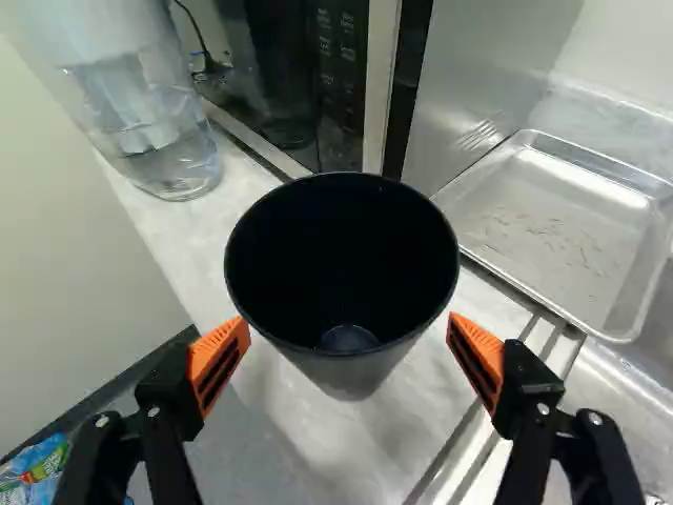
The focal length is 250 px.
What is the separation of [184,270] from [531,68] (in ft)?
1.611

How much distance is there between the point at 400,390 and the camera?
216mm

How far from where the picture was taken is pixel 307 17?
17.5cm

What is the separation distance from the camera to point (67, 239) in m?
0.573

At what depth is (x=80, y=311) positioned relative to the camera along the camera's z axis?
700 millimetres

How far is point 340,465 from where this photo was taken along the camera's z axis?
188mm

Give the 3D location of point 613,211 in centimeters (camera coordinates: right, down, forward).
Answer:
(37.0, -7.0, 33.7)

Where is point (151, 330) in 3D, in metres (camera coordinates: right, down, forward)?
(-0.723, 0.254, 0.925)

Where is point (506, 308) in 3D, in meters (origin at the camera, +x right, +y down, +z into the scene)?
(0.166, 0.048, 0.259)

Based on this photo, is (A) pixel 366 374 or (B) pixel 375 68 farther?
(B) pixel 375 68

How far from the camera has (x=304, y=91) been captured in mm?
225

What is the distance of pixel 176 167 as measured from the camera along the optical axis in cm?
33.9

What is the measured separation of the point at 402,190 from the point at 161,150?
1.151ft

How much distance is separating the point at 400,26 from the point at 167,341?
1.245 meters

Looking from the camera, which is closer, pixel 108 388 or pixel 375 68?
pixel 375 68

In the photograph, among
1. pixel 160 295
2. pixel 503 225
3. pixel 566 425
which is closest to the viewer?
pixel 566 425

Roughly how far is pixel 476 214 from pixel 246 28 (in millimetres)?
332

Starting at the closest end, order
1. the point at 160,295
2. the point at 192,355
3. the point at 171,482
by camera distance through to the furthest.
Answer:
the point at 171,482 → the point at 192,355 → the point at 160,295

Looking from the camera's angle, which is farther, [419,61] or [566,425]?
[419,61]

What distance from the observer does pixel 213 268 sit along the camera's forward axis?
0.979 feet

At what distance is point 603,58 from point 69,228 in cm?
106.3

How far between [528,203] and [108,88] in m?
0.524

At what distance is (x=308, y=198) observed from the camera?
0.128 meters
